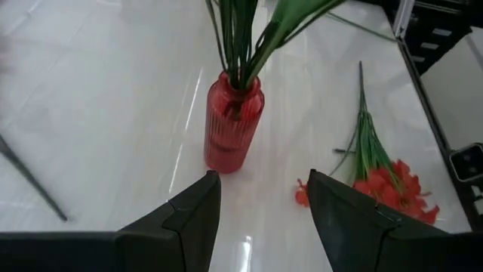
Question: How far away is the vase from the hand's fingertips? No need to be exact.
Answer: approximately 4 inches

